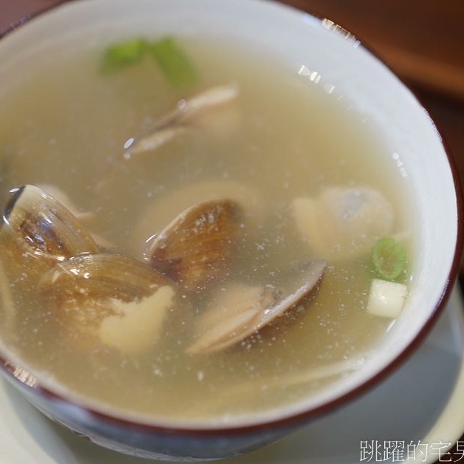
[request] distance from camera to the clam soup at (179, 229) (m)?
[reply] 0.171 m.
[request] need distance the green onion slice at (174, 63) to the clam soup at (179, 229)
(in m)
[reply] 0.059 m.
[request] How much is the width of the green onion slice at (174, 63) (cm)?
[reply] 0.8 cm.
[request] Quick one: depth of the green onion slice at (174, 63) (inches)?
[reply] 8.3 in.
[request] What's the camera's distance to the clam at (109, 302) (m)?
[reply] 0.164 m.
